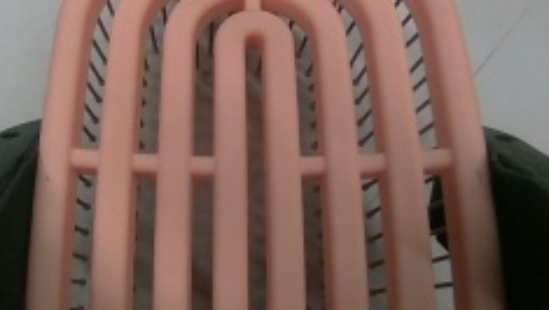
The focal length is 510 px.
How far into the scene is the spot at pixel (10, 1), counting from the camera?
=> about 0.120 m
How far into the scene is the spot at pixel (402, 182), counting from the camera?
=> about 0.076 m
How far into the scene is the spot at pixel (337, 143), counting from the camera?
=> about 0.079 m
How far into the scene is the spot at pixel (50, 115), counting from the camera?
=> about 0.075 m
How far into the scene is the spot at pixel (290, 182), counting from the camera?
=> about 0.077 m
